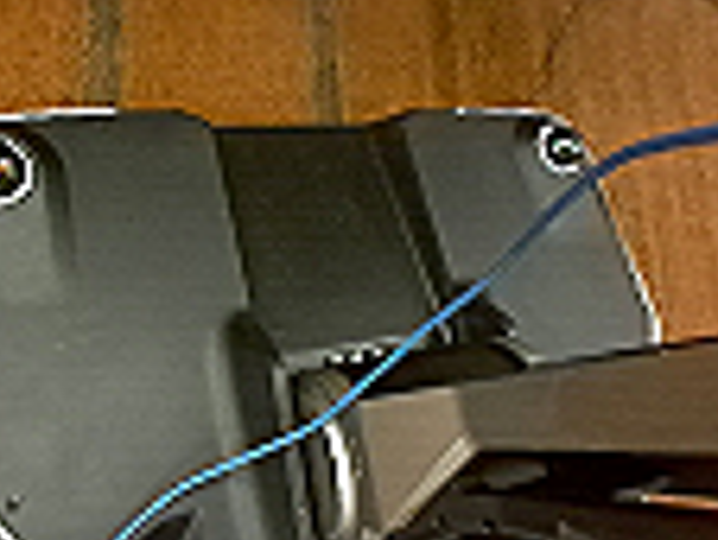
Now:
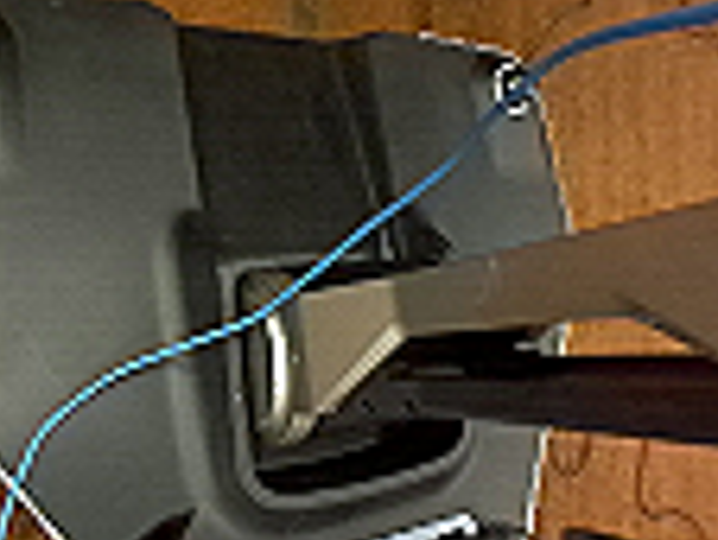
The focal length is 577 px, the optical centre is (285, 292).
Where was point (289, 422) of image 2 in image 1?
[358, 536]
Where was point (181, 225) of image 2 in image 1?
[231, 328]
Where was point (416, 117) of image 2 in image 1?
[460, 189]
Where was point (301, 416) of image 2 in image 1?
[371, 530]
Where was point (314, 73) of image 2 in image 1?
[352, 156]
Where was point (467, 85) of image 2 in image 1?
[510, 152]
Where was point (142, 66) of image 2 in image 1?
[184, 175]
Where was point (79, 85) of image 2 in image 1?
[125, 201]
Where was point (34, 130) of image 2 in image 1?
[85, 249]
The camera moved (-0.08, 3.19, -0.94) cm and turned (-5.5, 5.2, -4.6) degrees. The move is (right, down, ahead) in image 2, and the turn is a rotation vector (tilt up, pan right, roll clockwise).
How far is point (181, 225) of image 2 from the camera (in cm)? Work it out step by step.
In image 1: (231, 328)
Lens distortion: small
Corrected for the turn = (231, 328) rotated by (5.5, -5.2, 4.6) degrees = (177, 266)
Parallax in y = 266 - 225 = 41 px
Pixels from centre = 266 - 292 = -26 px
Depth = (focal length * move down - pixels from centre * move ahead) / parallax = (577 * 3.19 - (-26) * (-0.94)) / 41 = (1840.63 - 24.44) / 41 = 1816.19 / 41 = 44.3 cm
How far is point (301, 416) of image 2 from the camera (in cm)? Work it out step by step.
In image 1: (371, 530)
Lens distortion: small
Corrected for the turn = (371, 530) rotated by (5.5, -5.2, 4.6) degrees = (300, 470)
Parallax in y = 470 - 416 = 54 px
Pixels from centre = 470 - 292 = 178 px
Depth = (focal length * move down - pixels from centre * move ahead) / parallax = (577 * 3.19 - 178 * (-0.94)) / 54 = (1840.63 - (-167.32)) / 54 = 2007.95 / 54 = 37.2 cm
